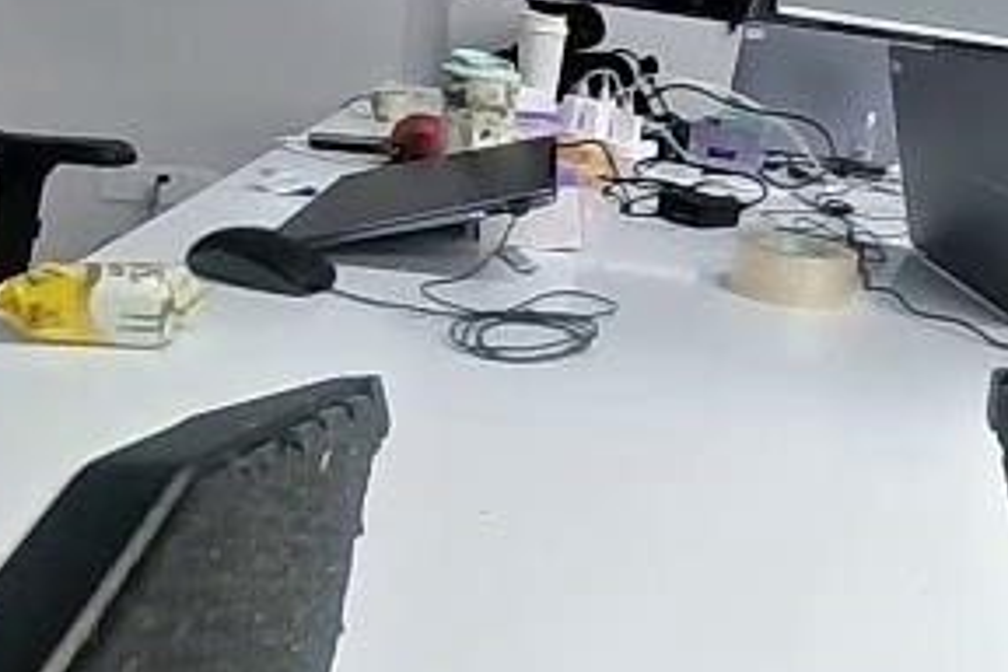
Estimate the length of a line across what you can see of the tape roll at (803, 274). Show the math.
Real span ~ 11.4 cm
Edge pixels: (732, 260), (859, 281)
Span in pixels = sqrt((859 - 732)**2 + (281 - 260)**2) = 129 px
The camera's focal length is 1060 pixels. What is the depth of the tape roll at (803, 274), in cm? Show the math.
Distance = focal length * real span / span in pixels = 1060 * 11.4 / 129 = 93.7 cm
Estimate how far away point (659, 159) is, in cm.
151.1
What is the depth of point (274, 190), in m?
1.01
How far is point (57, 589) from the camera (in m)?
0.06
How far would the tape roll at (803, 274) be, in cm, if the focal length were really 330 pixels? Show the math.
Distance = focal length * real span / span in pixels = 330 * 11.4 / 129 = 29.2 cm
